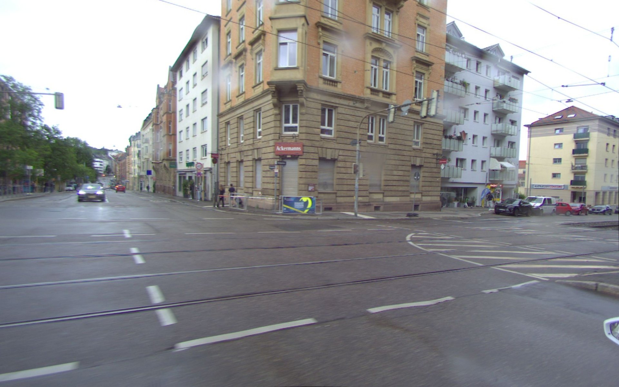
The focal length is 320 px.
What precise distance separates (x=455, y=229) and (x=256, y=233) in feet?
27.3

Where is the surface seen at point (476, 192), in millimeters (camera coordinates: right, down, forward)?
(19778, -449, 38210)

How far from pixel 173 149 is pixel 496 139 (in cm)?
4543

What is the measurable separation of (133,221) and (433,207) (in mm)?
23274

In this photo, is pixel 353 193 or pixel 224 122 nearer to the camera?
pixel 353 193

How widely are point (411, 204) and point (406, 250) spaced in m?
19.1

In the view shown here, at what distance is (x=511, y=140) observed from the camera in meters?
42.2

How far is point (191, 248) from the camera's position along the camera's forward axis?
23.3 ft

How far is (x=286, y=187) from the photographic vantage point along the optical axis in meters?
20.5

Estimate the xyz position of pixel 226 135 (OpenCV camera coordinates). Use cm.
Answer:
(-749, -506, 2796)

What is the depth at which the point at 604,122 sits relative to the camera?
6005 cm

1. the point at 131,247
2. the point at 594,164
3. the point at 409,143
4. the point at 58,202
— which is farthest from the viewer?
the point at 594,164

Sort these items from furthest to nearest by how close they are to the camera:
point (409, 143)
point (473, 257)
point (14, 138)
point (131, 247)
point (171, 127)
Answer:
point (171, 127) > point (14, 138) > point (409, 143) > point (473, 257) > point (131, 247)

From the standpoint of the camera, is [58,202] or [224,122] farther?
[224,122]

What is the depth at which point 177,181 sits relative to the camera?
4521cm

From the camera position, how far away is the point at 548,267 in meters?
6.62

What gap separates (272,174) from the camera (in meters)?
20.3

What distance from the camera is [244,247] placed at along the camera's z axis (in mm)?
7454

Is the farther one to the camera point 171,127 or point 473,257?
point 171,127

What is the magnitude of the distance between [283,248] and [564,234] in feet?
38.5

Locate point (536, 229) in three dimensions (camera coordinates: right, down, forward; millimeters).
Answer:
(10197, 1462, 14420)

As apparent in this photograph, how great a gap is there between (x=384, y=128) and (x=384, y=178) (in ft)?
11.8

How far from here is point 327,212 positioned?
18.5m
